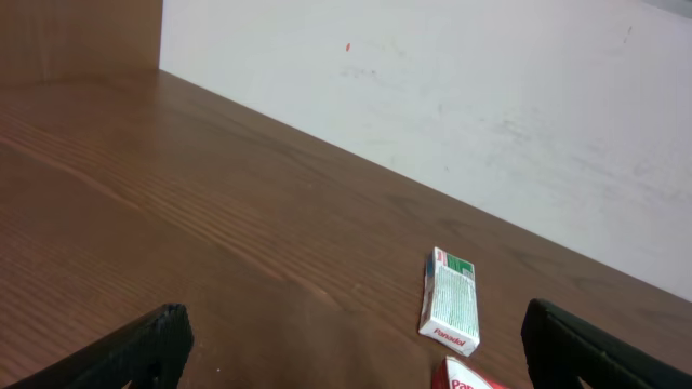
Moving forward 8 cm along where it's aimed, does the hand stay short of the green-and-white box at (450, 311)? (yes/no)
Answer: yes
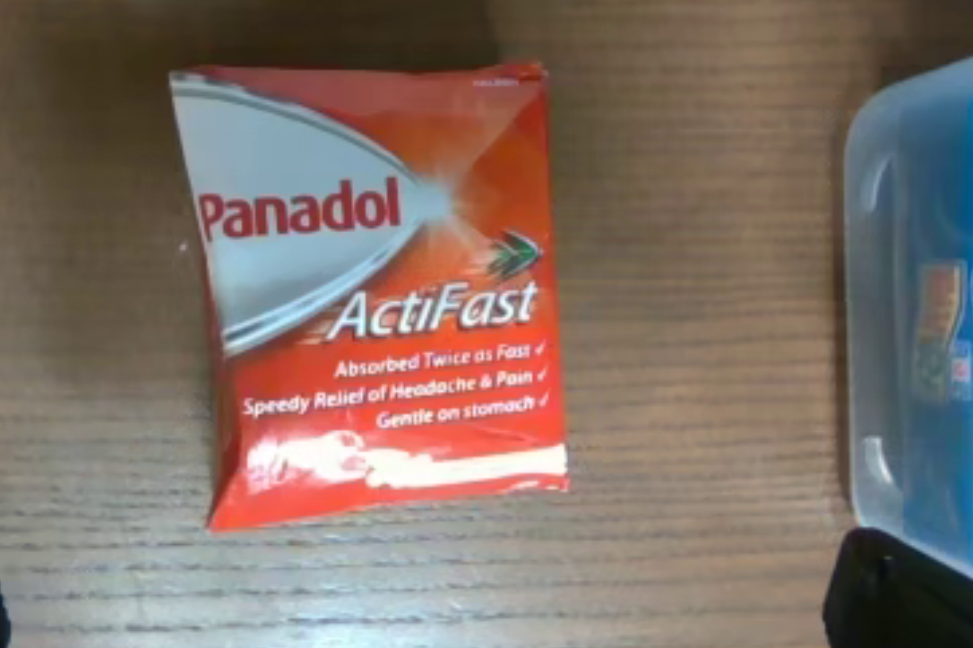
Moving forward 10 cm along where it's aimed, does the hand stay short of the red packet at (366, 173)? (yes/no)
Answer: no
